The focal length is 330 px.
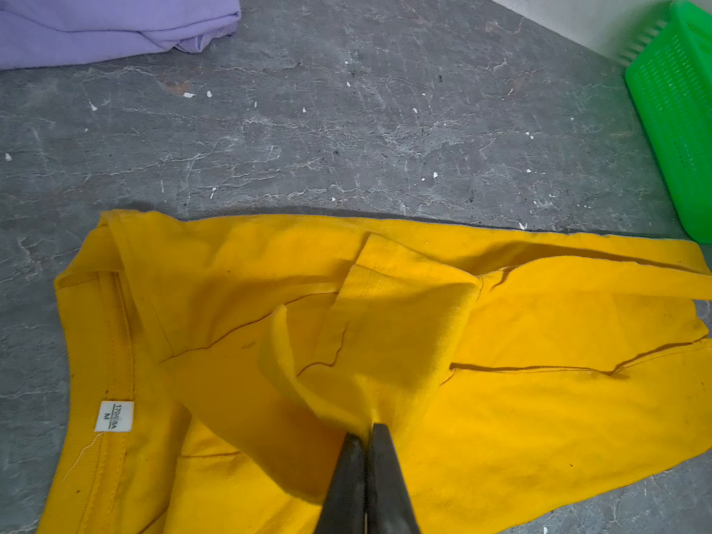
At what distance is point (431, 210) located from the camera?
30.0 centimetres

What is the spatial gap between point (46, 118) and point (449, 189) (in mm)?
303

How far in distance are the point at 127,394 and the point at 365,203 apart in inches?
7.78

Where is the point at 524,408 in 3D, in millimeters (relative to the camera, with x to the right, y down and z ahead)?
(144, 113, 274)

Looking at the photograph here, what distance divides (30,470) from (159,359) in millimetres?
68

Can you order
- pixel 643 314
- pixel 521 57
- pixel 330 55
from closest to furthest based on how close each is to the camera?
pixel 330 55 < pixel 643 314 < pixel 521 57

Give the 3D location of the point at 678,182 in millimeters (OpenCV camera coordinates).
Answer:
(477, -117, 465)

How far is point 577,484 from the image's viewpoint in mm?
271

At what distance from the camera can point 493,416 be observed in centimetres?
26.1

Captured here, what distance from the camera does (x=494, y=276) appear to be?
0.921 ft

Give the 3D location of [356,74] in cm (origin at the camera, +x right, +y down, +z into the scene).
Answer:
(0.1, -17.3, 31.4)

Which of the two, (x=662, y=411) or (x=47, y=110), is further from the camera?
(x=662, y=411)

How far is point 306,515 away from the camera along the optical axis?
18.7 cm

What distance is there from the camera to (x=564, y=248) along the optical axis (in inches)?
13.49

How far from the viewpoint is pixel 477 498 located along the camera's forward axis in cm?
23.6

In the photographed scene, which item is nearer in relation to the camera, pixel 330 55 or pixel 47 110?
pixel 47 110

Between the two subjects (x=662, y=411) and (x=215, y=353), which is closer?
(x=215, y=353)

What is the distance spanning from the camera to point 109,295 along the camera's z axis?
0.191 meters

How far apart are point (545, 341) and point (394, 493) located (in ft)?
0.954

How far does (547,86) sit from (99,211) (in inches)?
20.63

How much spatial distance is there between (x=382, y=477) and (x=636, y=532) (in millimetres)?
359

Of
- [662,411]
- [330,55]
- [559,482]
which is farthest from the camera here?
[662,411]

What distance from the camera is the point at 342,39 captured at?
0.321 meters
